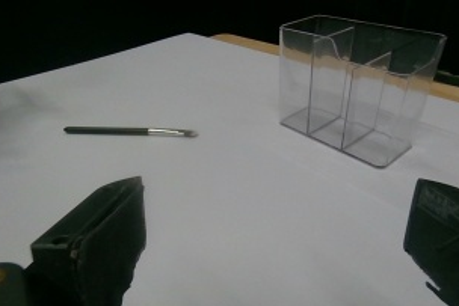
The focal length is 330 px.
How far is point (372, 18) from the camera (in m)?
1.503
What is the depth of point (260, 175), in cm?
29.3
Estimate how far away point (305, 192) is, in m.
0.271
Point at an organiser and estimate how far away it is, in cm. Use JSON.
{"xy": [357, 65], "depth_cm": 25.9}
